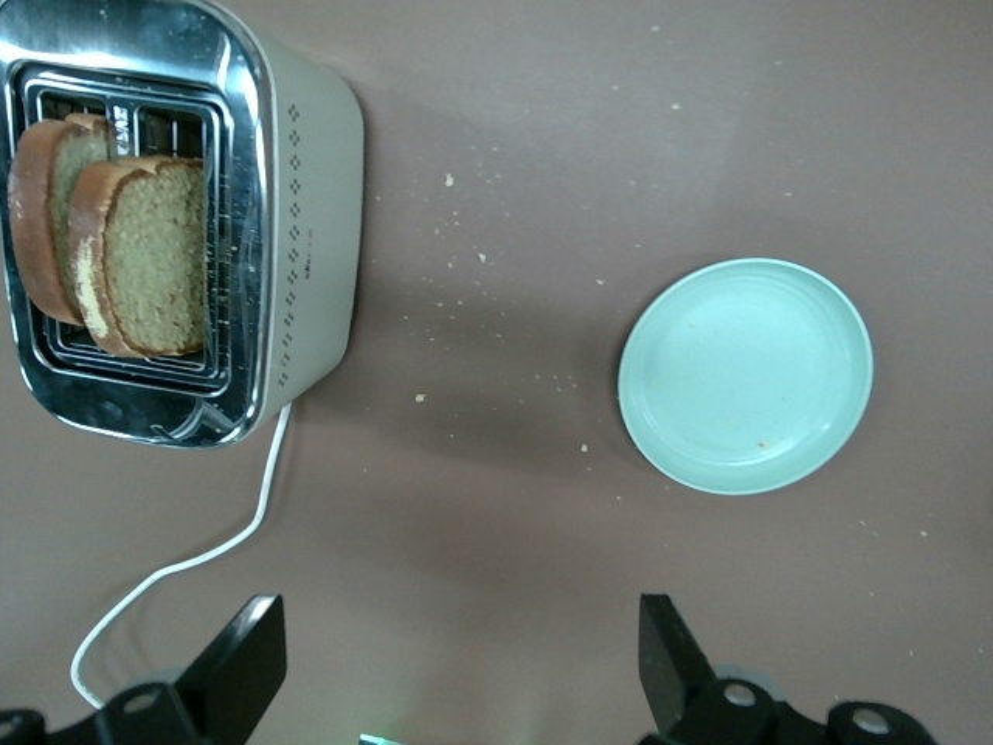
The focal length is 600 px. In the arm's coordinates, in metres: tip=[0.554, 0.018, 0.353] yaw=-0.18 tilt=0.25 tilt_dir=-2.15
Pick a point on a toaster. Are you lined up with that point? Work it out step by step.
Toaster: at (303, 233)
Spot straight below the gripper: (529, 321)
Offset right in the image: about -0.131 m
Offset up in the image: about 0.085 m
Image right, in the arm's axes = (cos(yaw), sin(yaw)) = (cos(-0.18), sin(-0.18)) = (0.984, -0.179)
Image up, in the arm's axes = (-sin(yaw), cos(yaw)) = (0.179, 0.984)
Move = offset right * image right + offset up * image up = -0.131 * (0.984, -0.179) + 0.085 * (0.179, 0.984) = (-0.114, 0.107) m
New position = tip + move = (0.554, 0.018) + (-0.114, 0.107) = (0.440, 0.125) m
Length of the move = sqrt((-0.114)^2 + 0.107^2) = 0.156 m
Lined up (within 0.02 m)? 0.156 >= 0.02, so no
